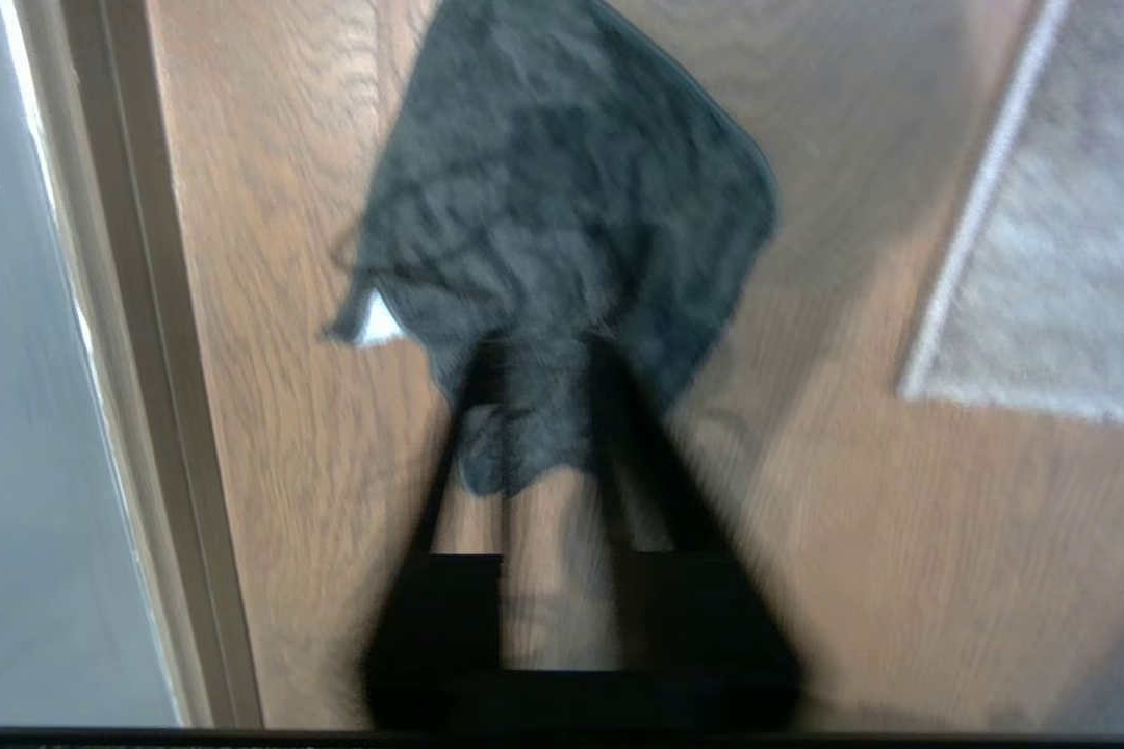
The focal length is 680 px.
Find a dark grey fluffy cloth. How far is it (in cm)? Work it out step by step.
Location: (567, 220)
Endpoints: (375, 171), (722, 331)
Apparent size = √((722 - 375)² + (331 - 171)²) = 382 px
Physical size ≈ 19.9 cm
Distance = focal length × physical size / apparent size = 680 × 19.9 / 382 = 35.4 cm
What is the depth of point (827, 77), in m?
0.299
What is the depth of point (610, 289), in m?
0.353
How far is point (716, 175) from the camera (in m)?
0.323
